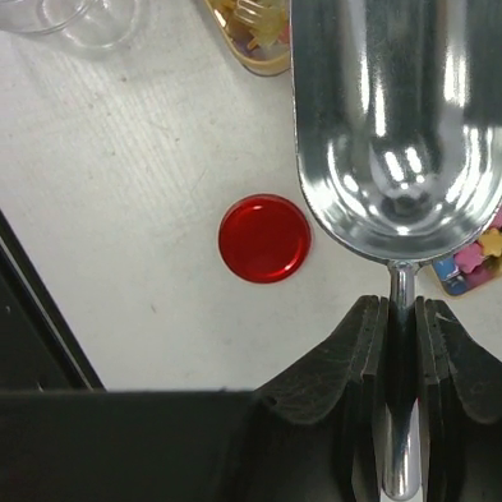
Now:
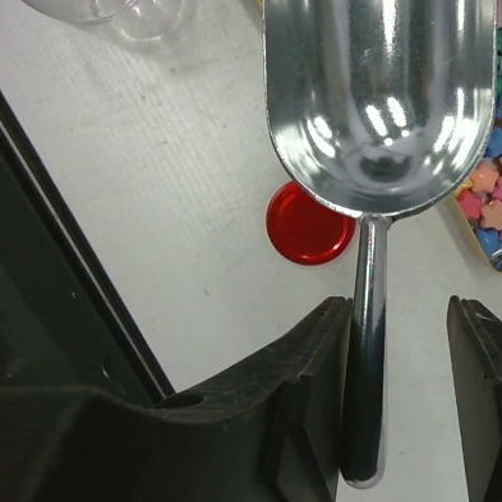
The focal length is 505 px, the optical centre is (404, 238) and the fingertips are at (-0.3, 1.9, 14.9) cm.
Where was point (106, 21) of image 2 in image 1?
[56, 30]
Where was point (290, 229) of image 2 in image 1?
[243, 245]
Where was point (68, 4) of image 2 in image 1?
[12, 14]
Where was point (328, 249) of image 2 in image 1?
[282, 268]
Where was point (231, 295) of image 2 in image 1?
[180, 312]
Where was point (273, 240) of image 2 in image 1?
[225, 257]
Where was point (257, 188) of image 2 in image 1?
[210, 203]
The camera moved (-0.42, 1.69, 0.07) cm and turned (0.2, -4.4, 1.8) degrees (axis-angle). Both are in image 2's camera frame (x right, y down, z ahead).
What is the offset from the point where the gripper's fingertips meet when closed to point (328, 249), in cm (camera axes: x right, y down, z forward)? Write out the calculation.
Same point in image 1: (282, 268)
Lens distortion: small
Without the rotation = (282, 268) rotated by (-0.2, 4.4, -1.8) degrees = (323, 272)
Shift in y = 272 - 249 = 23 px
Pixels from centre = 272 - 238 = 34 px
Depth = (focal length * move down - pixels from centre * move ahead) / shift = (505 * 1.69 - 34 * 0.07) / 23 = (853.45 - 2.38) / 23 = 851.07 / 23 = 37.0 cm
Right of the camera = (x - centre x) * depth / focal length = (328 - 404) * 37.0 / 505 = -5.6 cm
Down from the camera = (y - centre y) * depth / focal length = (249 - 238) * 37.0 / 505 = 0.8 cm
From the fingertips = (right, down, depth) - fingertips = (-5.6, 0.8, 37.0) - (-0.3, 1.9, 14.9) = (-5.3, -1.1, 22.1) cm
Is that point where the fingertips would close? no
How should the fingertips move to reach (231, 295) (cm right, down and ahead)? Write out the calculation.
Same point in image 1: (180, 312)
Lens distortion: small
Without the rotation = (180, 312) rotated by (-0.2, 4.4, -1.8) degrees = (227, 318)
Shift in y = 318 - 295 = 23 px
Pixels from centre = 318 - 238 = 80 px
Depth = (focal length * move down - pixels from centre * move ahead) / shift = (505 * 1.69 - 80 * 0.07) / 23 = (853.45 - 5.6) / 23 = 847.85 / 23 = 36.9 cm
Right of the camera = (x - centre x) * depth / focal length = (231 - 404) * 36.9 / 505 = -12.6 cm
Down from the camera = (y - centre y) * depth / focal length = (295 - 238) * 36.9 / 505 = 4.2 cm
From the fingertips = (right, down, depth) - fingertips = (-12.6, 4.2, 36.9) - (-0.3, 1.9, 14.9) = (-12.3, 2.3, 22.0) cm
Is that point where the fingertips would close? no
